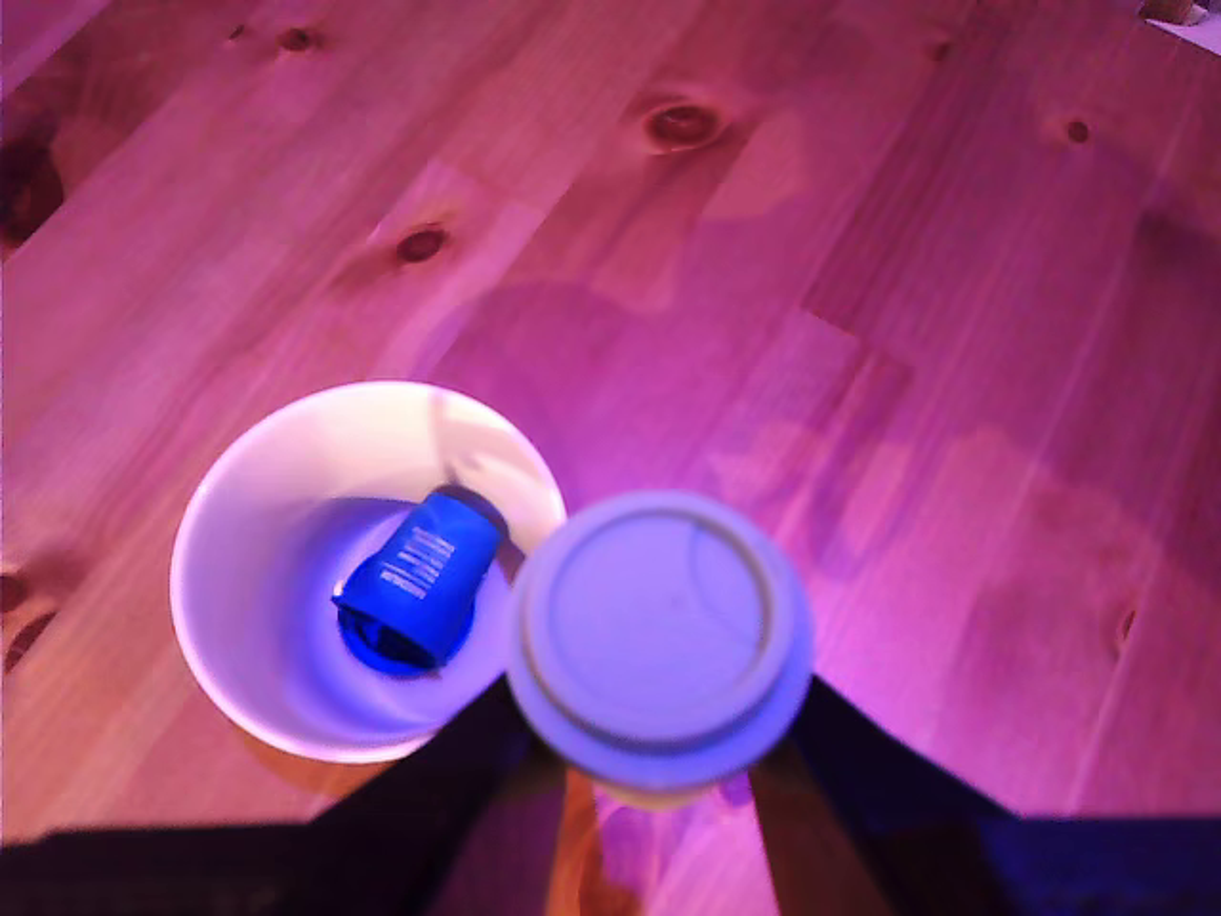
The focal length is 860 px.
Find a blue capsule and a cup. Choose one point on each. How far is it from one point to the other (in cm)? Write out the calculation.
Blue capsule: at (420, 577), depth ≈ 21.2 cm
Cup: at (248, 497), depth ≈ 19.4 cm
Difference across the image ≈ 4.0 cm
Depth difference = 21.2 − 19.4 = 1.8 cm
Distance = √(difference across the image² + depth difference²) = √(4.0² + 1.8²) = 4.4 cm
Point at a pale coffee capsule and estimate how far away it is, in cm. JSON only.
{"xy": [659, 640], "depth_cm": 8.7}
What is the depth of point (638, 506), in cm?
9.6
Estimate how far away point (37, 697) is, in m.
0.238
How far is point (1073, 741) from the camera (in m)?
0.256
